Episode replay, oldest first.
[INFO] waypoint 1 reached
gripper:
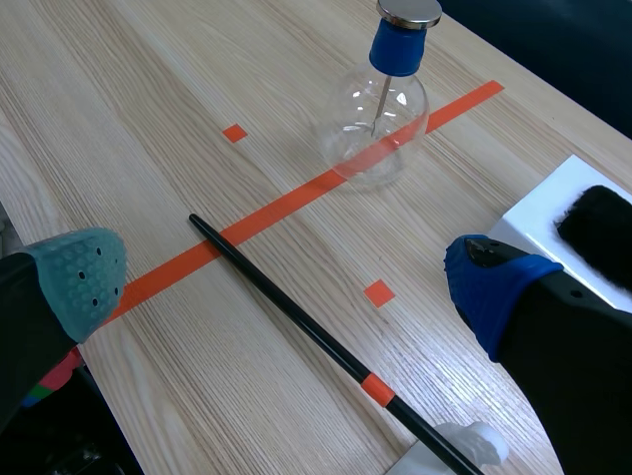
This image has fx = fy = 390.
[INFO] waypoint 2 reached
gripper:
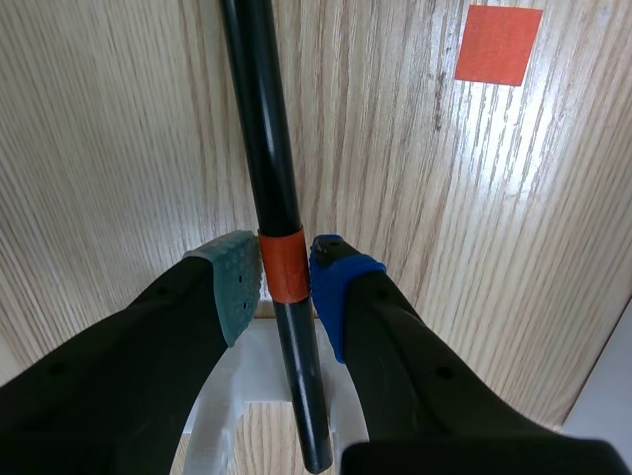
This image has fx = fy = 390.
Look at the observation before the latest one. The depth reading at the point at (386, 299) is 0.324 m.
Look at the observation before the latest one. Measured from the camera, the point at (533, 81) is 0.500 m away.
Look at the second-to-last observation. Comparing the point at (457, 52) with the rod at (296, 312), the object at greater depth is the point at (457, 52).
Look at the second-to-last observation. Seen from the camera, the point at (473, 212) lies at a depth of 0.380 m.
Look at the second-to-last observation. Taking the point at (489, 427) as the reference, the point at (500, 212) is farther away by 0.156 m.
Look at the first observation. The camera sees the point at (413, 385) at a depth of 0.290 m.
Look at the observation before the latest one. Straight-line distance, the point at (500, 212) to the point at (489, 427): 0.223 m.
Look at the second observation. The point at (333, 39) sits 0.104 m from the camera.
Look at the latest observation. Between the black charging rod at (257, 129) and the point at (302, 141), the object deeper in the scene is the point at (302, 141).
